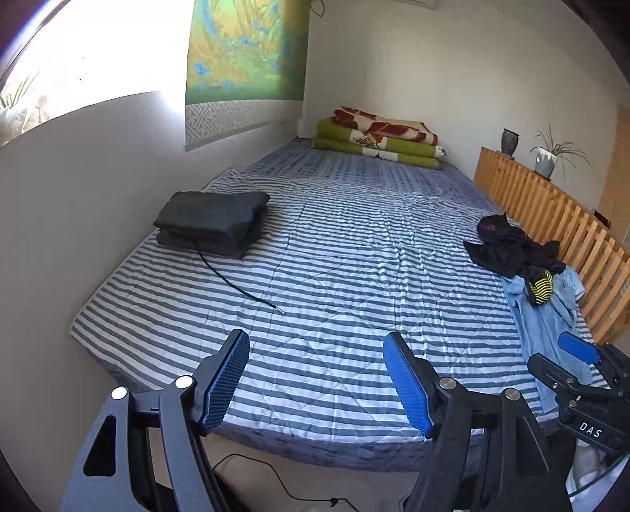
Prompt: Which is at less depth: the surface at (259, 404) or the surface at (125, 314)?
Response: The surface at (259, 404)

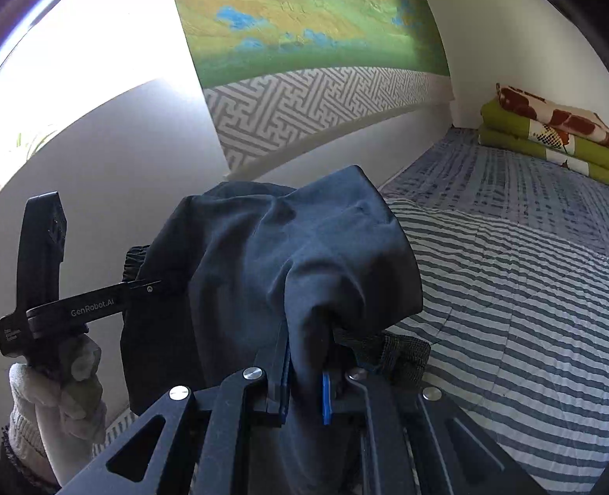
Prompt: Which is at less depth: the surface at (264, 231) or the surface at (480, 181)?
Response: The surface at (264, 231)

